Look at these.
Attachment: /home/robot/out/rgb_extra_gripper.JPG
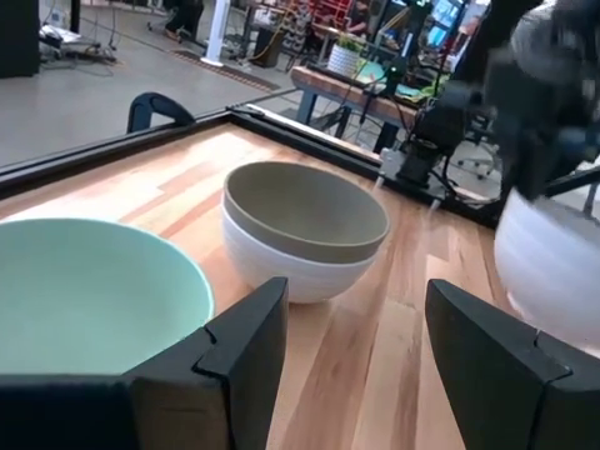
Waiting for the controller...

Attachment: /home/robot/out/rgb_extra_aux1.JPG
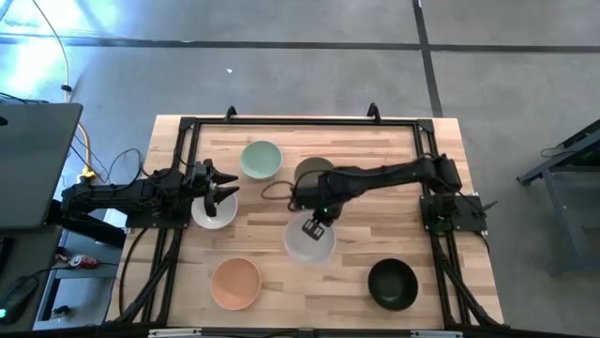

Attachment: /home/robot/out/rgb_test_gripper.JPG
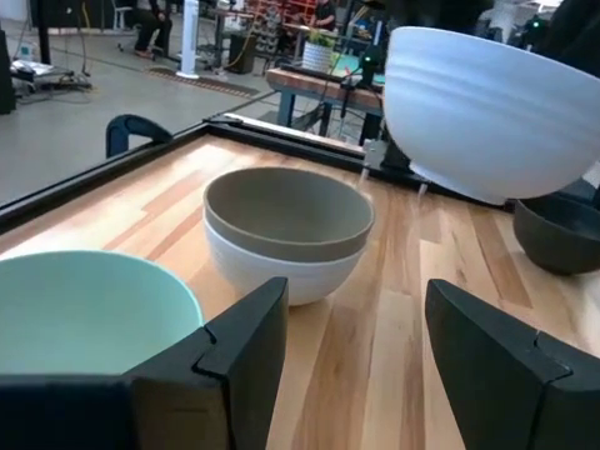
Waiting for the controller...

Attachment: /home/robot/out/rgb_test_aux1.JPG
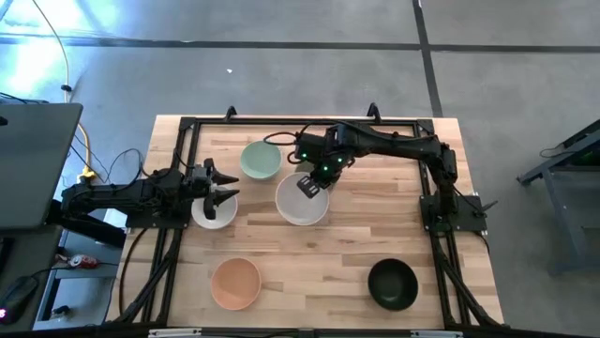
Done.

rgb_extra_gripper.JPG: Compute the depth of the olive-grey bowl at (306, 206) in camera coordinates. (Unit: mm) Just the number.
437
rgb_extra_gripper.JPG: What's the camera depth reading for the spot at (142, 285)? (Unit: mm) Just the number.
282
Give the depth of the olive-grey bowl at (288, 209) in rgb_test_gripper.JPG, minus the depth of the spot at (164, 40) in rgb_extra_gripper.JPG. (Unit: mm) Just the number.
-4815
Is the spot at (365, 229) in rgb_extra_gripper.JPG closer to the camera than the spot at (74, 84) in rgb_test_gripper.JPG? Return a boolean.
true
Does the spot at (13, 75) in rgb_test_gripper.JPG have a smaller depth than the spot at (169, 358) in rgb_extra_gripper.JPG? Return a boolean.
false
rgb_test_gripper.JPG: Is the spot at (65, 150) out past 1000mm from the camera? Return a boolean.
true
